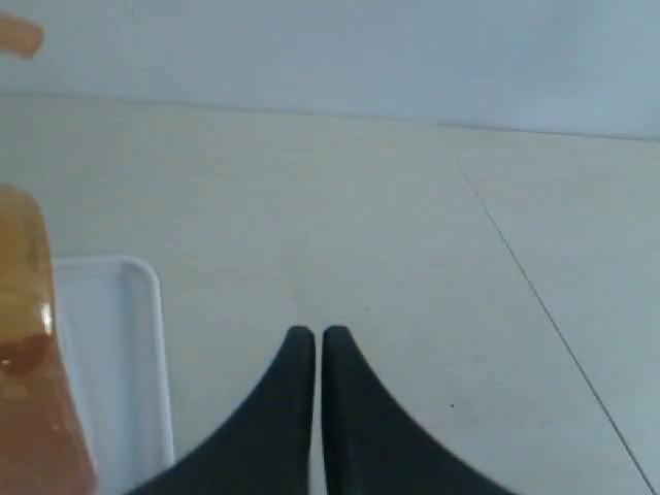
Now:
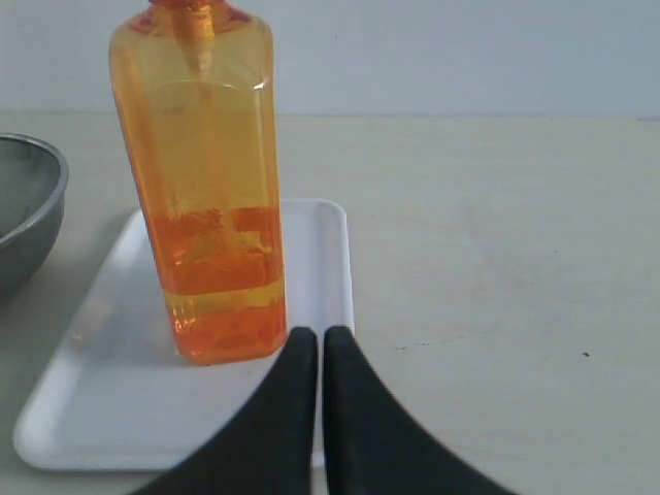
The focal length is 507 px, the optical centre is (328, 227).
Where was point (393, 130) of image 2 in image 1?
[209, 136]
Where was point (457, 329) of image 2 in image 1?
hidden
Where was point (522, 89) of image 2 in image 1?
[344, 98]
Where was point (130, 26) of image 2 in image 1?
out of view
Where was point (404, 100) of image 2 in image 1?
[222, 98]
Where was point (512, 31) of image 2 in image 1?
[338, 42]
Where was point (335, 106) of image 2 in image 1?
[138, 98]
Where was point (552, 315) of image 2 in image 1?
hidden
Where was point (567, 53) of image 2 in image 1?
[389, 69]
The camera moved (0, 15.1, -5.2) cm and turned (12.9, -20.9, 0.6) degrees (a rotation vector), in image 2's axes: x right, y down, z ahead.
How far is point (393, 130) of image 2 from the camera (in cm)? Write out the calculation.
Same point in image 1: (209, 136)
Lens distortion: small
With the camera's turn undone = (209, 136) rotated by (-12.9, 20.9, -0.6) degrees = (397, 253)
Parallax in y = 253 - 130 = 123 px
Pixels from centre = 253 - 227 = 26 px
Depth = (focal length * move down - pixels from centre * move ahead) / parallax = (507 * 15.1 - 26 * (-5.2)) / 123 = (7655.7 - (-135.2)) / 123 = 7790.9 / 123 = 63.3 cm
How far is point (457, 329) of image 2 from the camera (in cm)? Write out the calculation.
Same point in image 1: hidden, so can't triangulate
Depth ≈ 36.0 cm
